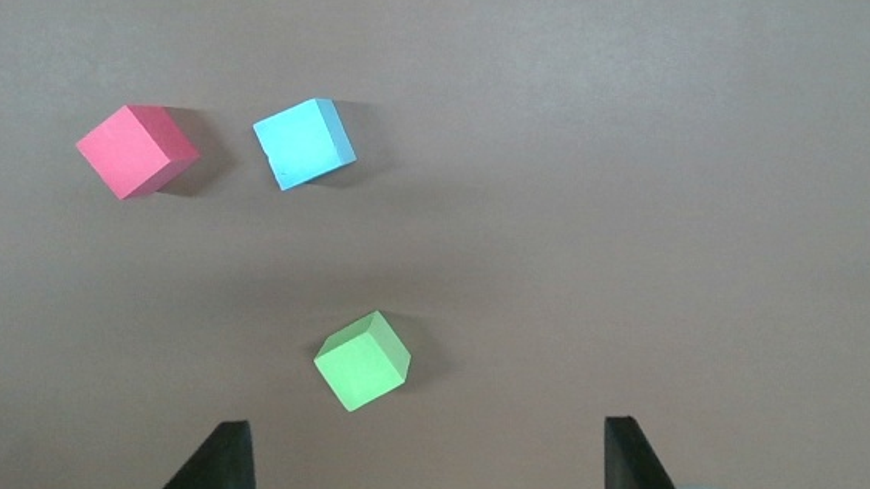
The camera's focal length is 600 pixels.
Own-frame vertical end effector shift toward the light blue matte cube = Up.
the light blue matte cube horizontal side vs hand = Left.
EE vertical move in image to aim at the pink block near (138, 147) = Up.
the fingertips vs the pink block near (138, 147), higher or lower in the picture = Lower.
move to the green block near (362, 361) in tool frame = Left by 82 mm, down by 118 mm and forward by 357 mm.
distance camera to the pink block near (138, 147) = 504 mm.
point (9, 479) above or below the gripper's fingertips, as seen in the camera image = Below.
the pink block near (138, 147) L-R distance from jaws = Left by 268 mm.
